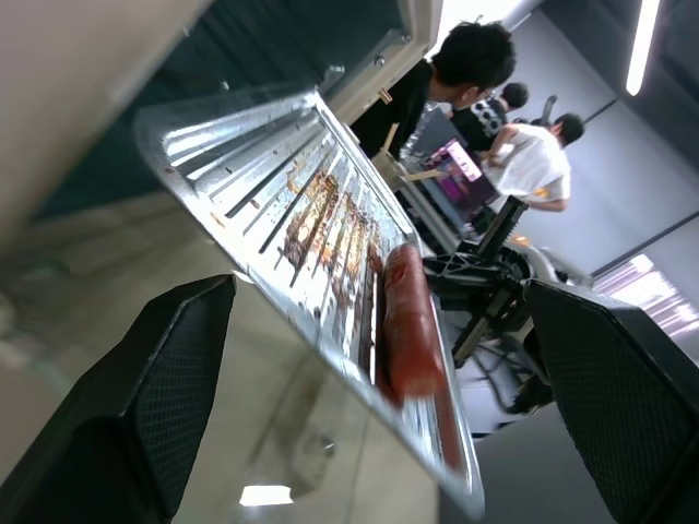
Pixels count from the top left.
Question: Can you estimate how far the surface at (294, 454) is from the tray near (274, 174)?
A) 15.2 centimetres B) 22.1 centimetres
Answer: A)

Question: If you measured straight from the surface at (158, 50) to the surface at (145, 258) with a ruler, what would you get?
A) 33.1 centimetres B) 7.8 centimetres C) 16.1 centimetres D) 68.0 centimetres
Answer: C)

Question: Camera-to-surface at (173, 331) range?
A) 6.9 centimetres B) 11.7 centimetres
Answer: A)

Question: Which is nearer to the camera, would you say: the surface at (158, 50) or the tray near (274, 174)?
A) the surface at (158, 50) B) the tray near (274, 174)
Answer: A)

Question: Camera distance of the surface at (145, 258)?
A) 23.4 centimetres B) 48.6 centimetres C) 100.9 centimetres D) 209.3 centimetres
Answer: A)

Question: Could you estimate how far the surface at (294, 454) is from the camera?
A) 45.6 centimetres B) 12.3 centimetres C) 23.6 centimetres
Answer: C)

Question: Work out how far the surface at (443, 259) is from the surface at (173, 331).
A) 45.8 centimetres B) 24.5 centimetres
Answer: B)

